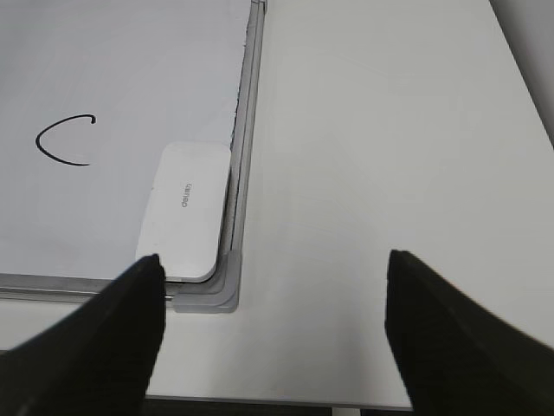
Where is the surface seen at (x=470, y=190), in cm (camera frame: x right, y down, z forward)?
(18.3, -0.2, 40.9)

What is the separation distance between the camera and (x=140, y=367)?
10.0 cm

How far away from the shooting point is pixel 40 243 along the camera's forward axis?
0.354 meters

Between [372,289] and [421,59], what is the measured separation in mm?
308

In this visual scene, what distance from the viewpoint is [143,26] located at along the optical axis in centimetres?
52.5

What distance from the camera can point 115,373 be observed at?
3.35 inches

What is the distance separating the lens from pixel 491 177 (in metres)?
0.420

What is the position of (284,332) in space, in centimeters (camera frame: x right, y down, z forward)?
(0.4, 10.7, 32.7)

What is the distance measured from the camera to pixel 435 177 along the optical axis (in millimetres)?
417

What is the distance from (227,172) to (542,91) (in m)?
0.386

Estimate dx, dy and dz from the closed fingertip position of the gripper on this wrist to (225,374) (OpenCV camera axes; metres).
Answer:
(-0.037, 0.106, 0.187)

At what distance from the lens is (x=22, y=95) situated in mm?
448

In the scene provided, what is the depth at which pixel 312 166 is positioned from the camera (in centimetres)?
41.8

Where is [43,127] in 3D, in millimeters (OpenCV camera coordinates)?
(-234, -64, 425)

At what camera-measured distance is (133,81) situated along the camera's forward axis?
47.0 centimetres

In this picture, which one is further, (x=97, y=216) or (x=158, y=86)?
(x=158, y=86)

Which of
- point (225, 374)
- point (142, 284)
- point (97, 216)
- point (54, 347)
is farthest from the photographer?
point (97, 216)

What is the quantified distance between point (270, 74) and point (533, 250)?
0.320 m

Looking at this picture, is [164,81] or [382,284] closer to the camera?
[382,284]

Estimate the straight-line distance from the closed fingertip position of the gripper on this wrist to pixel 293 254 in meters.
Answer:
0.244

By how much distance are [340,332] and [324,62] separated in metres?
0.316

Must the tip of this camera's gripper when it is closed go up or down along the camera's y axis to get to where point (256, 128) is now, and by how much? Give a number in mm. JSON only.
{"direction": "up", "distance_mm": 92}

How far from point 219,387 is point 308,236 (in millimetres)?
140

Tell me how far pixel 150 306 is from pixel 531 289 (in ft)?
1.146

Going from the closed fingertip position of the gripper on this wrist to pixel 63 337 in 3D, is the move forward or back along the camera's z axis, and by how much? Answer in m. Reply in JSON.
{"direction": "back", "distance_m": 0.044}

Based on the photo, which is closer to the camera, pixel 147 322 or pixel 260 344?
pixel 147 322

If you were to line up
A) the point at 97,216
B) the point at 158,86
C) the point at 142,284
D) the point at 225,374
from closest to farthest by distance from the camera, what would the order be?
1. the point at 142,284
2. the point at 225,374
3. the point at 97,216
4. the point at 158,86
